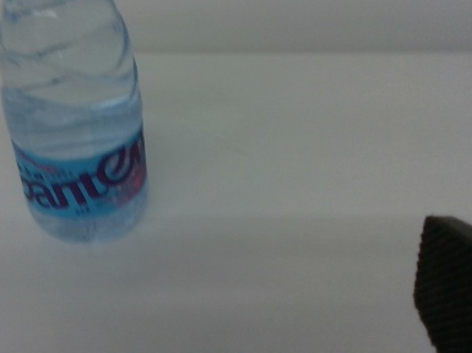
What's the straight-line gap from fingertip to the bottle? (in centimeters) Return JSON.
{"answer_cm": 13.6}
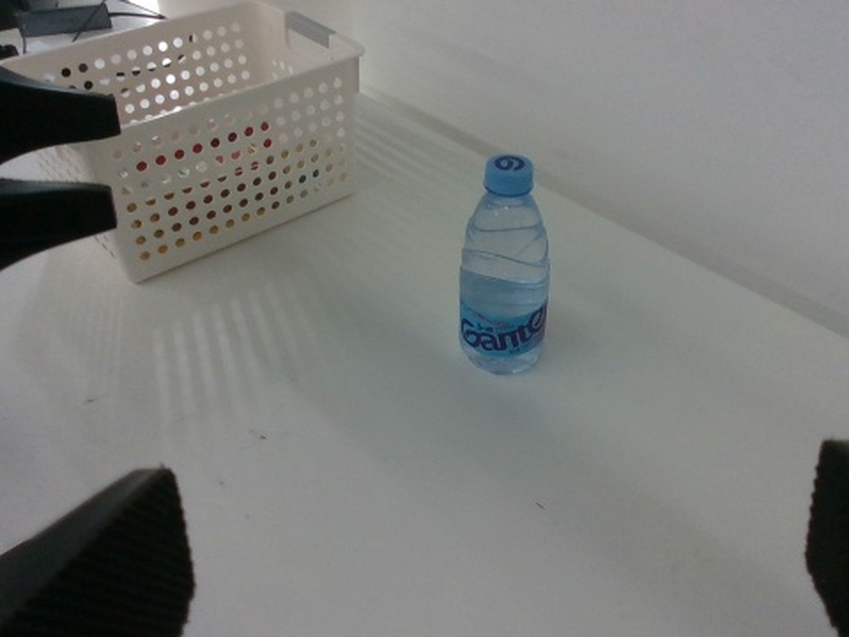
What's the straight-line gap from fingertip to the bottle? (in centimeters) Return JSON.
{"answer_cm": 42.9}
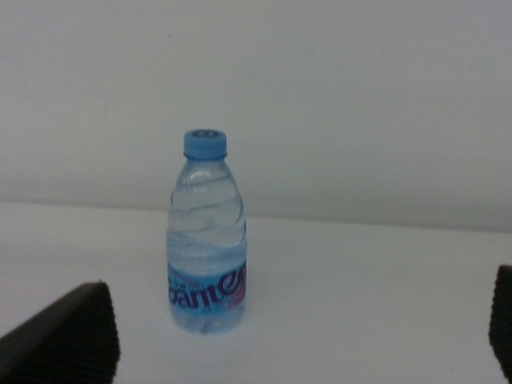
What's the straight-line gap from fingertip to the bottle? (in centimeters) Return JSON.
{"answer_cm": 25.4}
